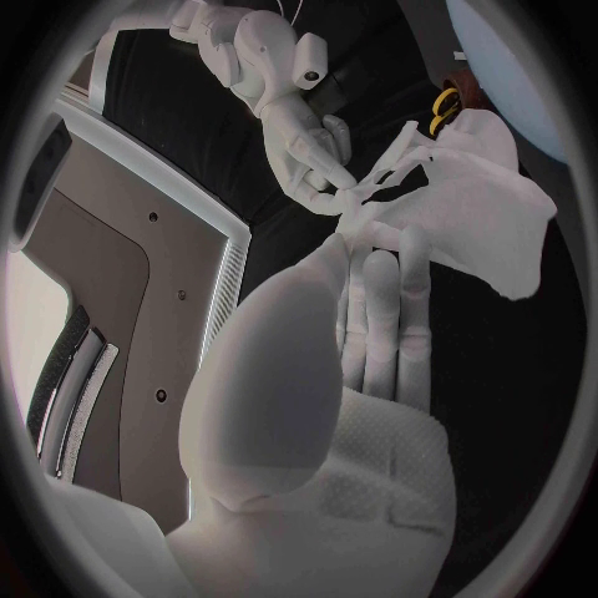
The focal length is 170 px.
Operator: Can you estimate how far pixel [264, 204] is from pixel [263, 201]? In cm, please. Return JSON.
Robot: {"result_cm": 3.0}
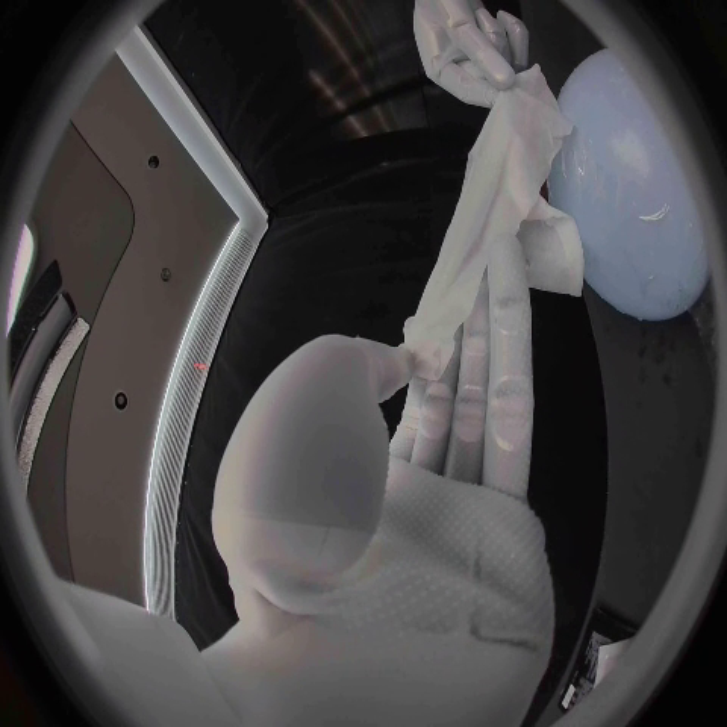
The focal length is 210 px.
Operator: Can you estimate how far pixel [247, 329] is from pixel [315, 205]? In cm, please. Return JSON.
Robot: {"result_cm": 74.0}
